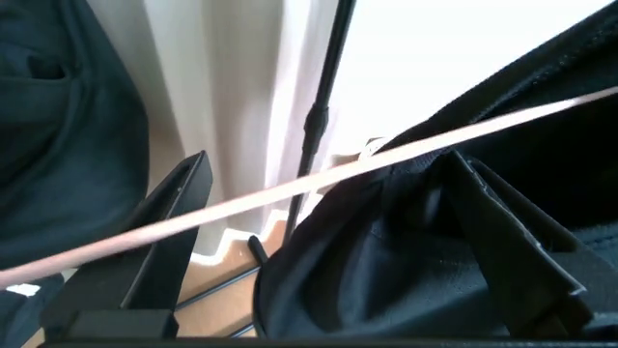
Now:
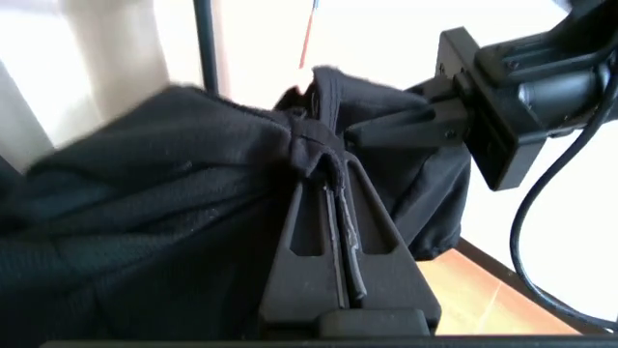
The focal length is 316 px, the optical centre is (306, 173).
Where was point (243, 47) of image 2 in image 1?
out of view
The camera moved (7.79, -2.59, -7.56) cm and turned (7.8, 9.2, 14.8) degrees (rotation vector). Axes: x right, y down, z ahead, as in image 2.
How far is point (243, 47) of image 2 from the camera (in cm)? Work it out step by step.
Match in image 1: out of view, so can't triangulate
Depth by eye ≈ 67.0 cm
